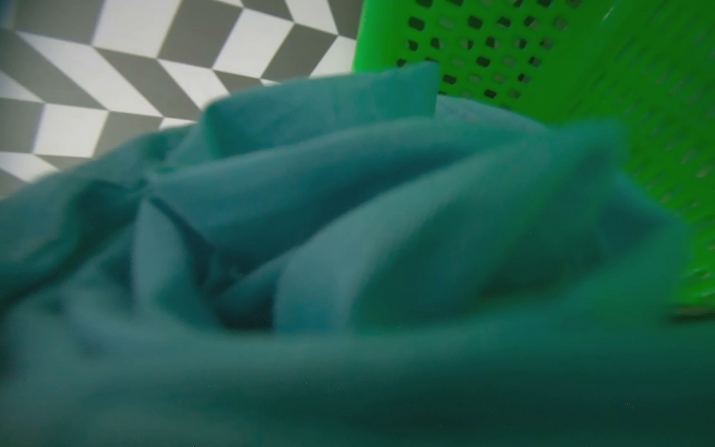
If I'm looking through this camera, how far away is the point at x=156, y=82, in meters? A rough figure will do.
0.11 m

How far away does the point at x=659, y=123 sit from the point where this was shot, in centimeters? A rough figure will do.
10 cm

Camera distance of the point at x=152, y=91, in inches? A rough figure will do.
4 in

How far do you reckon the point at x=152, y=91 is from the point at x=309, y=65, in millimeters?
72 mm

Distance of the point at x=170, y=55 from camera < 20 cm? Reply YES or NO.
YES

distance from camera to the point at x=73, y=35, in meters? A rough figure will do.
0.09 m

